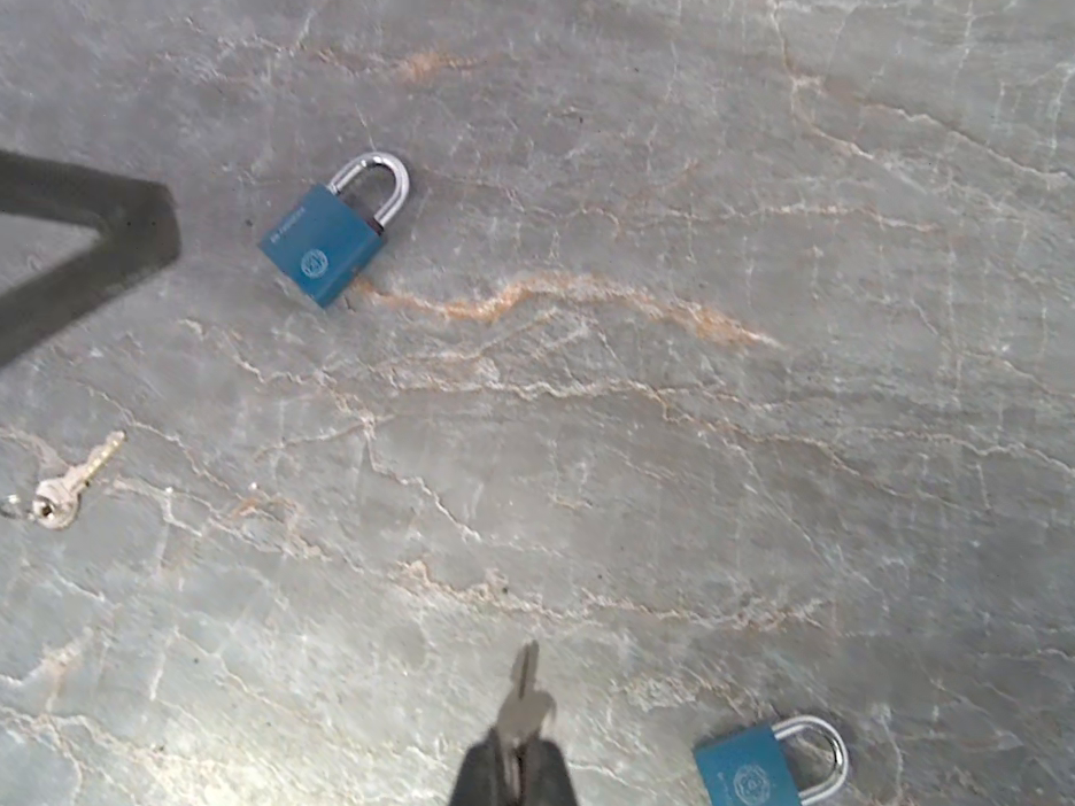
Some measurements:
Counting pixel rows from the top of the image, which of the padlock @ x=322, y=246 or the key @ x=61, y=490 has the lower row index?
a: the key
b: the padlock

b

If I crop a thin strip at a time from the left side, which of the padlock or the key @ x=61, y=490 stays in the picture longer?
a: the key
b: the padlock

b

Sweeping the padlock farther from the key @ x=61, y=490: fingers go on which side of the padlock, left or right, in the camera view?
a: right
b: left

b

